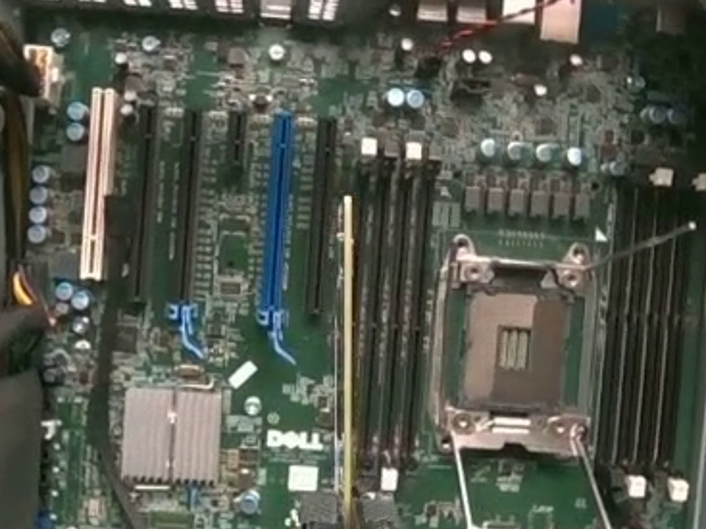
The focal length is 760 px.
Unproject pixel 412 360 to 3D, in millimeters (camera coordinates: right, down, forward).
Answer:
(27, 45, 359)

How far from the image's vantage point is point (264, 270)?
13.63 inches

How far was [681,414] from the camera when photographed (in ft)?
1.230

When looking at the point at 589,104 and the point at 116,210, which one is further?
the point at 589,104

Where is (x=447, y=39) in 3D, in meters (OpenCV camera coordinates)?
(0.044, -0.106, 0.361)

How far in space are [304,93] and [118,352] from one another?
0.492ft

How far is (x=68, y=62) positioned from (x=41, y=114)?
27 millimetres

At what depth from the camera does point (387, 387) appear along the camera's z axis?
35.7cm

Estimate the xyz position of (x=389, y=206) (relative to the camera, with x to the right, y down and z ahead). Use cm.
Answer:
(1.6, -2.7, 35.8)

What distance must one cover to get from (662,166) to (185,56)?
0.232 m

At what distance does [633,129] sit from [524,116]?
0.176 feet

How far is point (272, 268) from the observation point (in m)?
0.345

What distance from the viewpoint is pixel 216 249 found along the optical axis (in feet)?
1.154

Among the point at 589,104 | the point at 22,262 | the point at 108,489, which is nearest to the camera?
the point at 22,262

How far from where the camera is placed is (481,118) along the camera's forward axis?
1.197 feet

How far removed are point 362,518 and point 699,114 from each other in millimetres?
308

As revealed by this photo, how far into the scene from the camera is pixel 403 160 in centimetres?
35.2

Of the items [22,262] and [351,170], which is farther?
[351,170]

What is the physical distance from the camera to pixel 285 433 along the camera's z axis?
355 millimetres

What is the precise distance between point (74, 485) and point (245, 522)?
83mm

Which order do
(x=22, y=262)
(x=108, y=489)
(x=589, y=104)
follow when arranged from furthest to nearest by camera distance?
1. (x=589, y=104)
2. (x=108, y=489)
3. (x=22, y=262)

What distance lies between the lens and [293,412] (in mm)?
356

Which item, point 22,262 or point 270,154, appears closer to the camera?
point 22,262
